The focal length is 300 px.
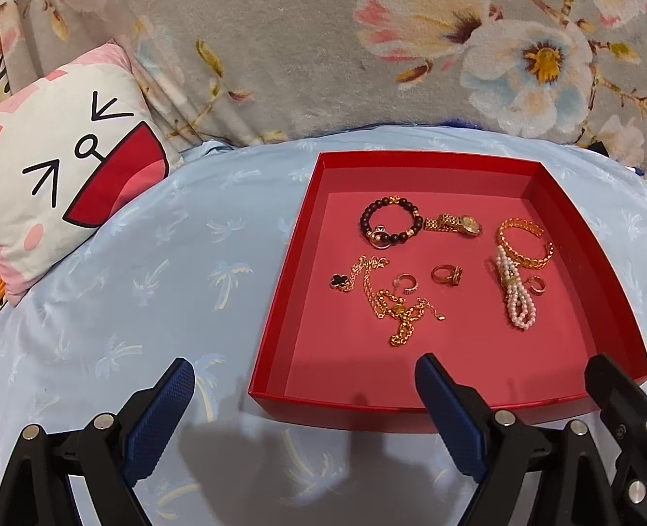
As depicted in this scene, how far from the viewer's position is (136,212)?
1.142 feet

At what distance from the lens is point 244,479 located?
0.421 ft

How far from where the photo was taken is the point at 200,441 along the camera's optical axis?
0.477ft

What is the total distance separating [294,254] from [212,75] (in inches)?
14.29

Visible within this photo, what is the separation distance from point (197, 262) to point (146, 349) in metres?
0.101

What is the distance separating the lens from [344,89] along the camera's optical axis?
0.377 meters

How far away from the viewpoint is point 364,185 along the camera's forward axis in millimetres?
302

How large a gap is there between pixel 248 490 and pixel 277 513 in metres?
0.021

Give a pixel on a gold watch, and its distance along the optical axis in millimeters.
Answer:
[456,223], 247 millimeters

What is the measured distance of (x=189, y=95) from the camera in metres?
0.402

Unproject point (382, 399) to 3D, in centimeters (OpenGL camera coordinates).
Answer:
(3.6, -8.0, -16.1)

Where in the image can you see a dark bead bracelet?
(392, 223)

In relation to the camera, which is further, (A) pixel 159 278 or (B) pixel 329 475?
(A) pixel 159 278

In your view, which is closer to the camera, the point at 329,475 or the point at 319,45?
the point at 329,475

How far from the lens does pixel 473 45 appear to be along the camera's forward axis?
274 millimetres

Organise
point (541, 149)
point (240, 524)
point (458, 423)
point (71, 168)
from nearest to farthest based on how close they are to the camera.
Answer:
point (458, 423) < point (240, 524) < point (71, 168) < point (541, 149)

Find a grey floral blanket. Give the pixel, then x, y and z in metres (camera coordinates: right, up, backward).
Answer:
[350,47], at (0.041, 0.287, -0.319)

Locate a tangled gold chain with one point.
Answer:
(392, 306)

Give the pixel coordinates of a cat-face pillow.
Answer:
[60,201]

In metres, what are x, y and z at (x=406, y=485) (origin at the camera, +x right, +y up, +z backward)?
(0.046, -0.115, -0.120)

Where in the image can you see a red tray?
[296, 269]

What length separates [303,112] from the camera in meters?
0.415

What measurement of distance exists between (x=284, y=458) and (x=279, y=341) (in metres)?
0.068
